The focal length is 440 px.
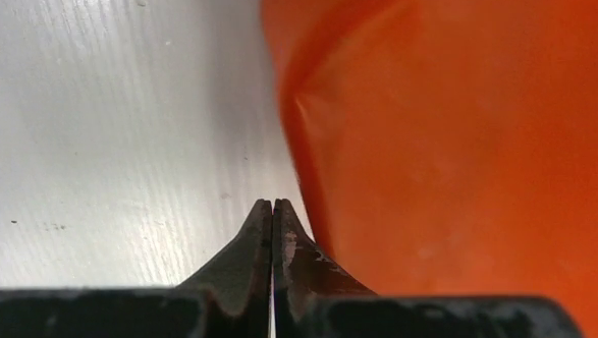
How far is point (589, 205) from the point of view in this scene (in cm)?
15.5

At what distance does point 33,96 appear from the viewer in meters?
0.13

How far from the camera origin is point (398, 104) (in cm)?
13.3

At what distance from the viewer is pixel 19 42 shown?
0.399 ft

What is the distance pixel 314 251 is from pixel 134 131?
0.267 ft

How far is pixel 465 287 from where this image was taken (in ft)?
0.54

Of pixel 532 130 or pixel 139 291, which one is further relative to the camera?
pixel 532 130

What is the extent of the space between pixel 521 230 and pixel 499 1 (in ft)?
0.26

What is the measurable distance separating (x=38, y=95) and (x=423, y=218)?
0.13 m

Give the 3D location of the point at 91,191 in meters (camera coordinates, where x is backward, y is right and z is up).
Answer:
(-0.158, -0.076, -0.008)

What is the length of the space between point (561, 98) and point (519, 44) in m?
0.03

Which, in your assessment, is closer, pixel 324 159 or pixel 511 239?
pixel 324 159

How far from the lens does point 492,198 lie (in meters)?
0.15

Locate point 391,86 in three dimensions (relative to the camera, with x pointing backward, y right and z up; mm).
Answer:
(-129, 27, 24)

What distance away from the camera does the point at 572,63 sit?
0.13m

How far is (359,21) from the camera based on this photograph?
0.384 feet

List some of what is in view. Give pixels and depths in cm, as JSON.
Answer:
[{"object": "white counter", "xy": [44, 111], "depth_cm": 13.6}, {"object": "orange box", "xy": [492, 131], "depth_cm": 14.2}]
